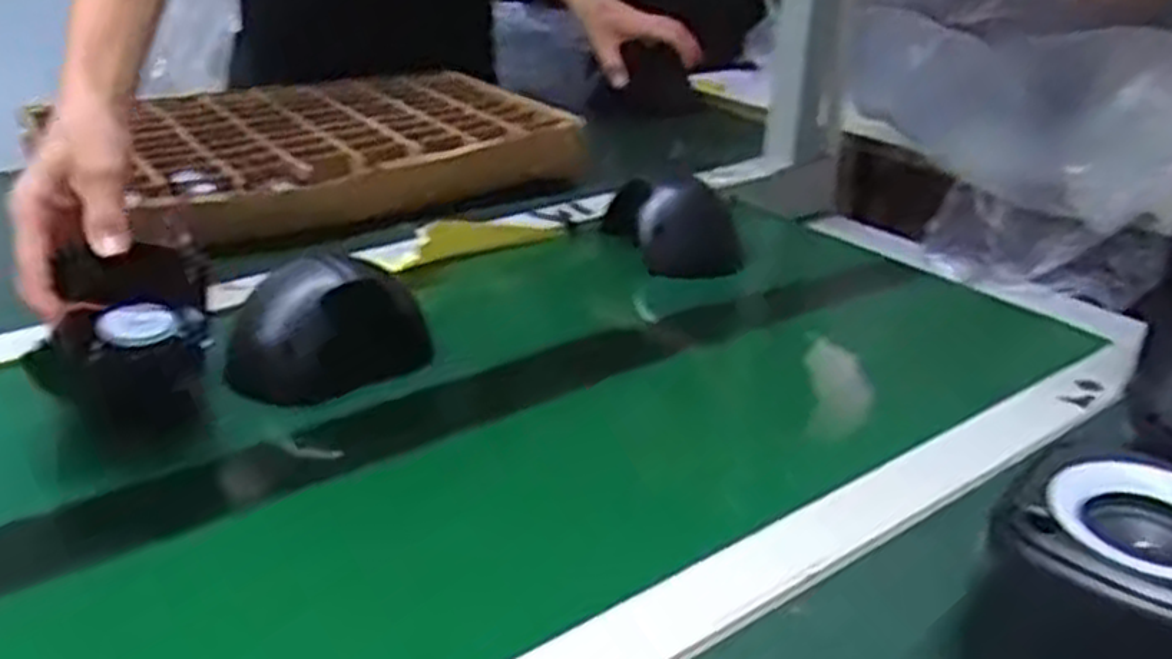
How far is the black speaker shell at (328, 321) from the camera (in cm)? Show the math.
Edges: (226, 346), (433, 346)
Physical span: about 13.0 cm
Apparent span = 433 - 226 = 207 px
Focal length: about 1060 px
Distance = focal length * physical span / apparent span = 1060 * 13.0 / 207 = 66.6 cm
